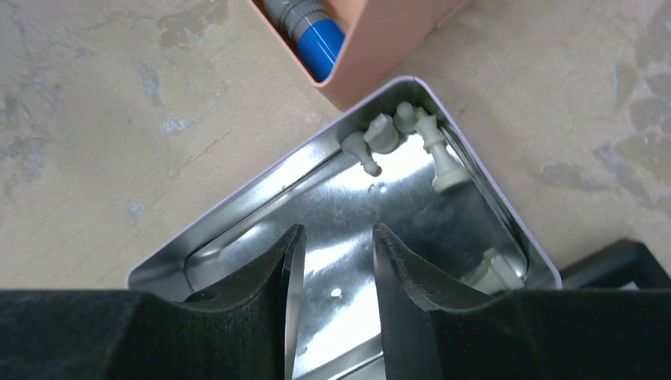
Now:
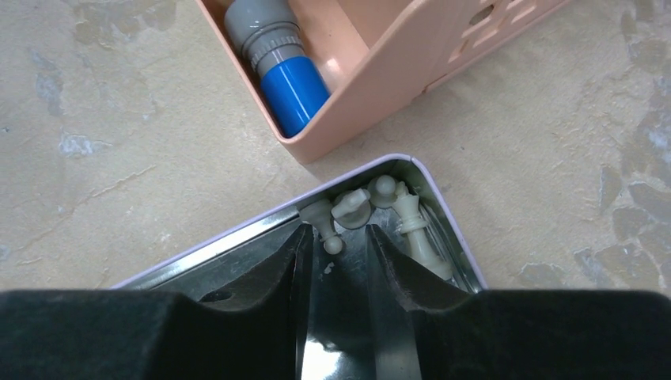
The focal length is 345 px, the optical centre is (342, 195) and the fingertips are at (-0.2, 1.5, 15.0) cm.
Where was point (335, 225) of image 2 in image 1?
[372, 153]
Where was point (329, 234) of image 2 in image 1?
[366, 159]
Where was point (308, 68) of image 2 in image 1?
[332, 26]
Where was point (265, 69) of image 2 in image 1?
[299, 35]
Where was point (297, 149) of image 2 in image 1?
[331, 93]
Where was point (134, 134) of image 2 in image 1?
[212, 108]
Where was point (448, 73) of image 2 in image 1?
[453, 7]
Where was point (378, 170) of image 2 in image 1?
[396, 98]
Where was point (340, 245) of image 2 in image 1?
[376, 167]
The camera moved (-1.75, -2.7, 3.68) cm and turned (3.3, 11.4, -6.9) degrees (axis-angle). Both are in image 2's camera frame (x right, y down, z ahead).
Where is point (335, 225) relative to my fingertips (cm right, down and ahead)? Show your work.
Same point in image 1: (372, 153)
Lens distortion: small
Without the rotation = (372, 153) rotated by (-3.3, -11.4, 6.9) degrees = (307, 173)
Parallax in y = 173 - 225 = -52 px
Pixels from centre = 173 - 195 = -22 px
Depth = (focal length * move down - pixels from centre * move ahead) / parallax = (345 * (-2.7) - (-22) * 3.68) / (-52) = (-931.5 - (-80.96)) / (-52) = -850.54 / (-52) = 16.4 cm
Right of the camera = (x - centre x) * depth / focal length = (335 - 342) * 16.4 / 345 = -0.3 cm
Down from the camera = (y - centre y) * depth / focal length = (225 - 195) * 16.4 / 345 = 1.4 cm
Offset = (right, down, depth) - fingertips = (-0.3, 1.4, 16.4) - (-0.2, 1.5, 15.0) = (-0.1, -0.1, 1.4) cm
Between the fingers? maybe
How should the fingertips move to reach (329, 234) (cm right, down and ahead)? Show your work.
Same point in image 1: (366, 159)
Lens distortion: small
Without the rotation = (366, 159) rotated by (-3.3, -11.4, 6.9) degrees = (300, 178)
Parallax in y = 178 - 234 = -56 px
Pixels from centre = 178 - 195 = -17 px
Depth = (focal length * move down - pixels from centre * move ahead) / parallax = (345 * (-2.7) - (-17) * 3.68) / (-56) = (-931.5 - (-62.56)) / (-56) = -868.94 / (-56) = 15.5 cm
Right of the camera = (x - centre x) * depth / focal length = (329 - 342) * 15.5 / 345 = -0.6 cm
Down from the camera = (y - centre y) * depth / focal length = (234 - 195) * 15.5 / 345 = 1.8 cm
Offset = (right, down, depth) - fingertips = (-0.6, 1.8, 15.5) - (-0.2, 1.5, 15.0) = (-0.4, 0.3, 0.5) cm
Between the fingers? yes
